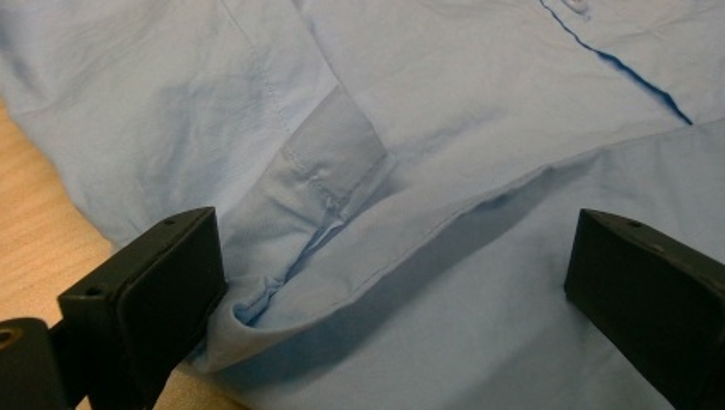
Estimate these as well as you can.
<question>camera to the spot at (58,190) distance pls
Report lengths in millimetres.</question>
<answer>About 100 mm.</answer>
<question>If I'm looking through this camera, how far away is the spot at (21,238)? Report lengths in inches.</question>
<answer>About 4.2 in.</answer>
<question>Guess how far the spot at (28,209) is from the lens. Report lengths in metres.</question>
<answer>About 0.111 m.</answer>
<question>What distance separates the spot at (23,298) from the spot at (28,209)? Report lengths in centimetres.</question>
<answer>About 2.8 cm.</answer>
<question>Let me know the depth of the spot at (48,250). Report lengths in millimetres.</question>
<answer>About 105 mm.</answer>
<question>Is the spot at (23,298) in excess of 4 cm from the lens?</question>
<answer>Yes.</answer>
